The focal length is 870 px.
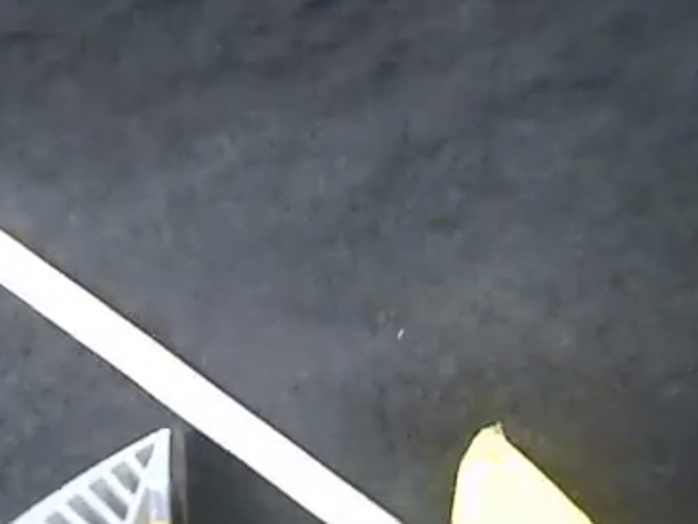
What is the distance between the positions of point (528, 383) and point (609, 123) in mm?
38

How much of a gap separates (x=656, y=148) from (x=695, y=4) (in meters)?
0.019

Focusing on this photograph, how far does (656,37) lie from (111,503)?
0.313ft

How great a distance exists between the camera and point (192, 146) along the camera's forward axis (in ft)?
0.430

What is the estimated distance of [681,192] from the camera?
128mm

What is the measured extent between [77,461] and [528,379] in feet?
0.222

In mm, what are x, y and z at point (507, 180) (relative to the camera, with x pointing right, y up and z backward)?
(22, 11, -129)

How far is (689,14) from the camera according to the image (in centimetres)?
12.7

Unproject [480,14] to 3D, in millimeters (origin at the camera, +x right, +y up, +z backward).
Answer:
(18, 34, -128)

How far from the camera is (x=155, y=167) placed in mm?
131

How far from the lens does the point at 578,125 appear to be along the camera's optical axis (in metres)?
0.128

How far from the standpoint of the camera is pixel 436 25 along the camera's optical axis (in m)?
0.128

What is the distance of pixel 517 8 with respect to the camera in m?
0.128

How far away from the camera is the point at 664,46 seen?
12.7 centimetres

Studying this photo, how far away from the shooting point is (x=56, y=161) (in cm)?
13.1

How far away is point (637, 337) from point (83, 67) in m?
0.090

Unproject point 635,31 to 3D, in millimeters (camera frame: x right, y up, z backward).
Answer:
(38, 31, -128)

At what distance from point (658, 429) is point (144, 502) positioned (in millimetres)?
72
